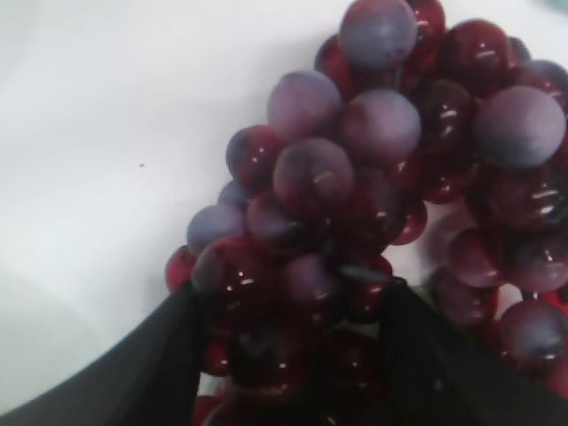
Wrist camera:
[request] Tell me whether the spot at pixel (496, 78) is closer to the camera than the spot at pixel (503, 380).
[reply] No.
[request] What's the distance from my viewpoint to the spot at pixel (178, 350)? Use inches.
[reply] 3.7 inches.
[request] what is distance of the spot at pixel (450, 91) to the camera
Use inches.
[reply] 4.0 inches.
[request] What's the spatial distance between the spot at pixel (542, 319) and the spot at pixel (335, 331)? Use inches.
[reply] 2.2 inches.
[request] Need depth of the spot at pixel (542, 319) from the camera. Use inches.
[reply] 4.5 inches.
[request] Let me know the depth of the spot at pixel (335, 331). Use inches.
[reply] 4.3 inches.
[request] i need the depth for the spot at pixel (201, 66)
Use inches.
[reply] 5.5 inches.
